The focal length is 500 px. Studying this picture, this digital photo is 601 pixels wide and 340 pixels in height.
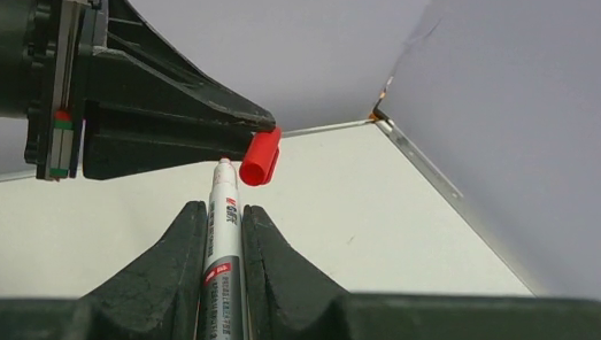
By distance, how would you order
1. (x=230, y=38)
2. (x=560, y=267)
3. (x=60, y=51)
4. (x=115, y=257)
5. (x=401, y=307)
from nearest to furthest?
(x=401, y=307) < (x=60, y=51) < (x=115, y=257) < (x=230, y=38) < (x=560, y=267)

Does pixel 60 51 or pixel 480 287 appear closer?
pixel 60 51

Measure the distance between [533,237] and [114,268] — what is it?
537 millimetres

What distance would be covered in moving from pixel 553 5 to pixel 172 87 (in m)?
0.58

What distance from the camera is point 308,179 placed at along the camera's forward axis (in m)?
0.69

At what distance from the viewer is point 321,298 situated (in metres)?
0.08

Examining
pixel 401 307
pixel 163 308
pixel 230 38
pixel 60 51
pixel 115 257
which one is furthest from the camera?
pixel 230 38

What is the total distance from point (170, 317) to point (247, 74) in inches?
24.91

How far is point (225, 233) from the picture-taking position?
12.0cm

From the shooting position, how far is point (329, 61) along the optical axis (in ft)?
2.46

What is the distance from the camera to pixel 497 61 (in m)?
0.70

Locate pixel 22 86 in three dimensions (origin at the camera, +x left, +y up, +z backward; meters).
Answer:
(0.114, 0.034, -0.191)

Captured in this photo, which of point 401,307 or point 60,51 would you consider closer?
point 401,307

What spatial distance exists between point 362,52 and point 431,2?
0.401 feet

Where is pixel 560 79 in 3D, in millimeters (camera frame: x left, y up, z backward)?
(-307, 108, -634)

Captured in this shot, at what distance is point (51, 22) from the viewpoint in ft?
0.56

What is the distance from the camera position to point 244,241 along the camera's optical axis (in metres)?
0.12

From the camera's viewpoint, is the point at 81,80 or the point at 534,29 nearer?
the point at 81,80

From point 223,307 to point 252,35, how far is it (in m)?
0.57

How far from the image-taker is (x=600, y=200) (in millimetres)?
625

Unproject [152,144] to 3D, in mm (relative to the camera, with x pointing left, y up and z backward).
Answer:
(61, 11, -200)

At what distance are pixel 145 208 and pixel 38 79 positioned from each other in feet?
1.30

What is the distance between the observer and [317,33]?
2.280ft
